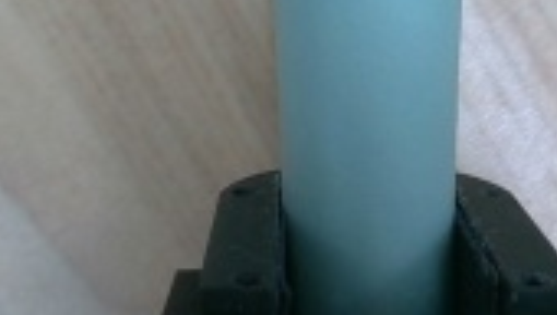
Between the surface at (244, 37) and the teal handle located at (371, 67), what's the distance?
~3.4 cm.
Between the surface at (211, 218) and the surface at (437, 18), what's the distance?
~4.9 cm.
Between the surface at (532, 34) and the surface at (509, 218), what's the distance?
~3.5 cm.
Between the surface at (532, 11) and the surface at (365, 152), what's the distance?
~4.3 cm.
